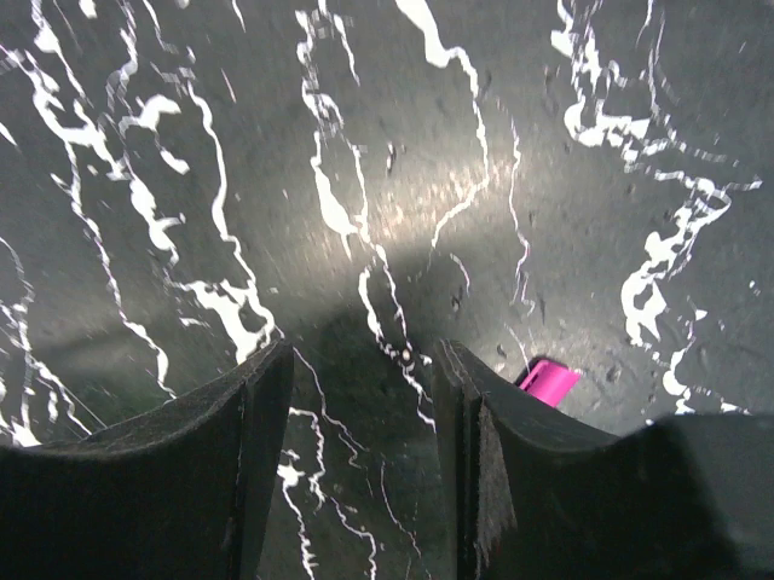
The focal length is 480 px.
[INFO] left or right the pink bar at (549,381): Right.
